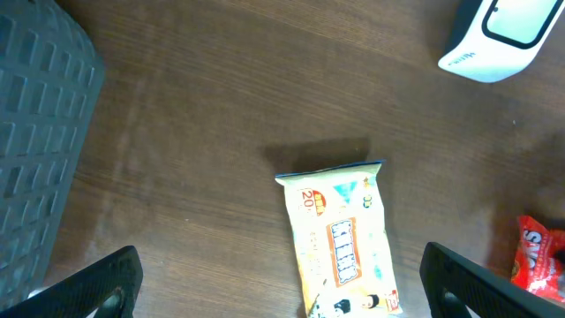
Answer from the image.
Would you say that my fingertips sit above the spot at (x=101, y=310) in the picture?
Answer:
Yes.
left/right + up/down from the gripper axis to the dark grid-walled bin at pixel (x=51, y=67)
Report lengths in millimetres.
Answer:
The in-plane displacement from the gripper axis to the dark grid-walled bin at pixel (x=51, y=67) amounts to 196 millimetres to the left and 37 millimetres up.
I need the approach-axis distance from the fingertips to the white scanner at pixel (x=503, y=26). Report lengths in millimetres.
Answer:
The white scanner at pixel (x=503, y=26) is 294 millimetres ahead.
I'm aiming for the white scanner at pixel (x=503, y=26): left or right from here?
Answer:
It's right for the white scanner at pixel (x=503, y=26).
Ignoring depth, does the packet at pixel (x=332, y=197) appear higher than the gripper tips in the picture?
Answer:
Yes.
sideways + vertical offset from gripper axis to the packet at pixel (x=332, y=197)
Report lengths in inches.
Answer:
The in-plane displacement from the gripper axis to the packet at pixel (x=332, y=197) amounts to 2.3 inches to the right and 4.8 inches down.
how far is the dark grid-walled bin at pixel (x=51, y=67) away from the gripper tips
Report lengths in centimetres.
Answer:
The gap is 26.8 centimetres.
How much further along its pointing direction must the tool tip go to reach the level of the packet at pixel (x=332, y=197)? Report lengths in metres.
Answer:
About 0.221 metres along the axis.
